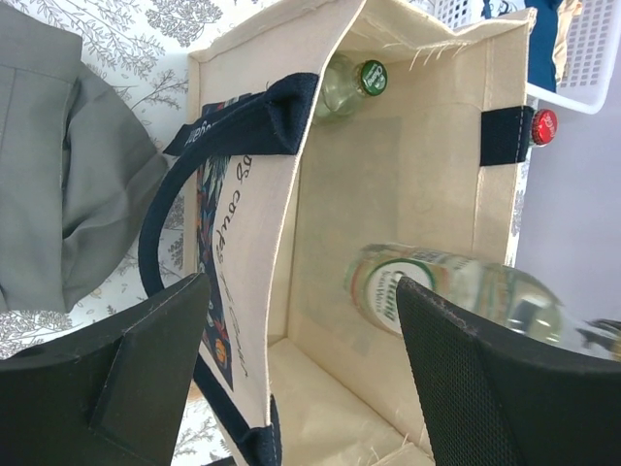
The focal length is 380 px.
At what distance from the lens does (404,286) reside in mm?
135

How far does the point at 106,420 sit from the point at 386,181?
0.311m

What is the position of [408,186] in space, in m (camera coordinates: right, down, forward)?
(0.091, -0.043, 0.327)

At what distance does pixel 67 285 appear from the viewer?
340 mm

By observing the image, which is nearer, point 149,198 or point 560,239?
point 149,198

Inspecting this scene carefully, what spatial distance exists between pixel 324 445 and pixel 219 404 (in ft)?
0.401

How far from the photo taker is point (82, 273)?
34.7cm

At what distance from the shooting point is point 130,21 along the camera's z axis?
1.150ft

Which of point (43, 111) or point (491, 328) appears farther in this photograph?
point (43, 111)

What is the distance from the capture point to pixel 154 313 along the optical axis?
10.1 cm

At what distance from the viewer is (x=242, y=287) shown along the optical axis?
0.205m

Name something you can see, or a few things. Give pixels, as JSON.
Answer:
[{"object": "navy handle", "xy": [160, 218]}]

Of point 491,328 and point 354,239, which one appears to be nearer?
point 491,328

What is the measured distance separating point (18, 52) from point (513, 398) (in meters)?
0.378

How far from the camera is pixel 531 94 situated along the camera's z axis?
51.4cm

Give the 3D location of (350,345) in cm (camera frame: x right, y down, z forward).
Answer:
(4.9, 11.0, 38.6)

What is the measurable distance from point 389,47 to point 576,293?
68.3cm

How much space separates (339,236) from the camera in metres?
0.412
